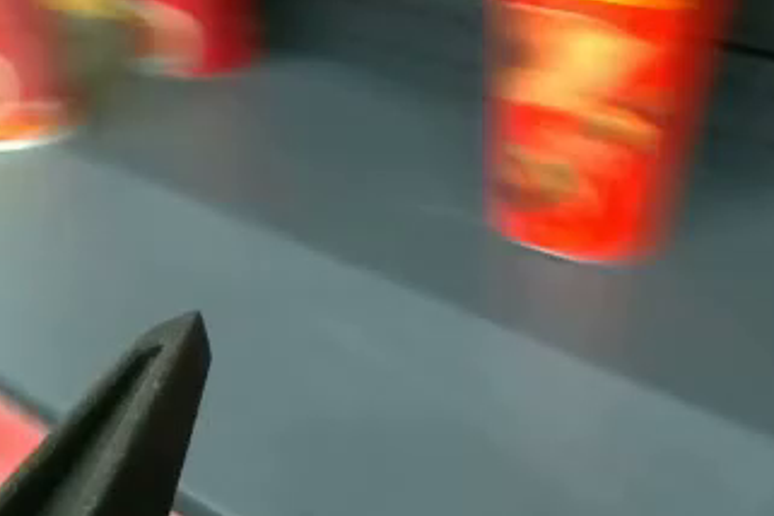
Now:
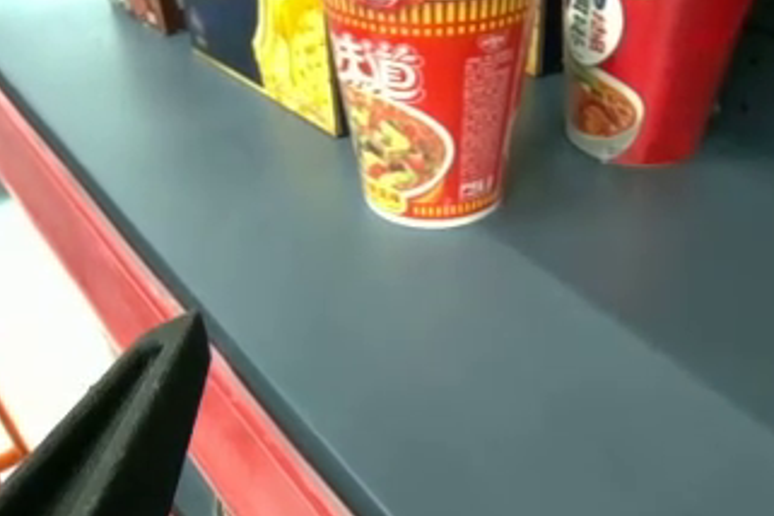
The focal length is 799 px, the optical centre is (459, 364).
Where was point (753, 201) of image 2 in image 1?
[313, 91]
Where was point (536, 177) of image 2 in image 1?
[120, 99]
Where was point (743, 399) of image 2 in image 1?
[284, 235]
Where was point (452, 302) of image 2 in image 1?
[32, 208]
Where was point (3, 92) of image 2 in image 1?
out of view
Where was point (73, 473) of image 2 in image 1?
on the gripper
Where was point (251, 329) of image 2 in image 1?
out of view
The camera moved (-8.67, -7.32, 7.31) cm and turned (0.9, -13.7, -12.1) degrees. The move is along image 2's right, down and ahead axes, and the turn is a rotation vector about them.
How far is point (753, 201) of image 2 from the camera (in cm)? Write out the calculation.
Same point in image 1: (313, 91)
Lens distortion: small
With the camera's turn undone = (313, 91) rotated by (-0.9, 13.7, 12.1) degrees = (563, 102)
Parallax in x = 563 - 753 = -190 px
Pixels from centre = 563 - 459 = 104 px
Depth = (focal length × move right - pixels from centre × move ahead) / parallax = (799 × (-8.67) - 104 × 7.31) / (-190) = (-6927.33 - 760.24) / (-190) = -7687.57 / (-190) = 40.5 cm
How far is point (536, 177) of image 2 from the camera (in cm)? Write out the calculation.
Same point in image 1: (120, 99)
Lens distortion: small
With the camera's turn undone = (120, 99) rotated by (-0.9, 13.7, 12.1) degrees = (384, 87)
Parallax in x = 384 - 536 = -152 px
Pixels from centre = 384 - 459 = -75 px
Depth = (focal length × move right - pixels from centre × move ahead) / parallax = (799 × (-8.67) - (-75) × 7.31) / (-152) = (-6927.33 - (-548.25)) / (-152) = -6379.08 / (-152) = 42.0 cm
